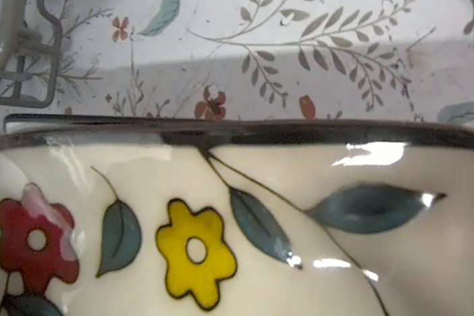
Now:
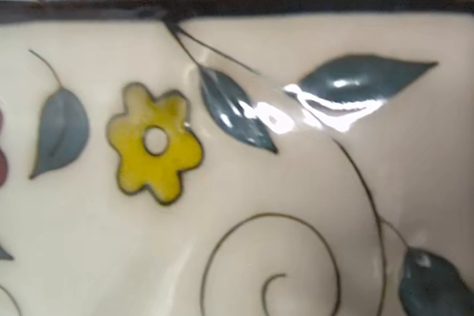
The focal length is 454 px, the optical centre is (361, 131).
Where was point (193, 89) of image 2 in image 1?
[225, 207]
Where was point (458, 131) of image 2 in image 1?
[468, 265]
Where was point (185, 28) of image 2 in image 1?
[215, 153]
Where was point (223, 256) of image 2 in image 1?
out of view
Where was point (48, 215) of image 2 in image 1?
[111, 311]
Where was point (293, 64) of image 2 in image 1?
[311, 189]
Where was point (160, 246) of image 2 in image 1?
out of view
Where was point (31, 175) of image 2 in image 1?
[97, 275]
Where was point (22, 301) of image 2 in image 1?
out of view
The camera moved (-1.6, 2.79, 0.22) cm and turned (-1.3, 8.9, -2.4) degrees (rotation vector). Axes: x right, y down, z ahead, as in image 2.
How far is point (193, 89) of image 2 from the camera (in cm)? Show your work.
Same point in image 1: (225, 207)
Lens distortion: small, but non-square pixels can throw off triangulation
Depth by eye ≈ 13.0 cm
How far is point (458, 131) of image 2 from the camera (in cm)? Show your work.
Same point in image 1: (468, 265)
Lens distortion: small, but non-square pixels can throw off triangulation
Depth by eye ≈ 10.8 cm
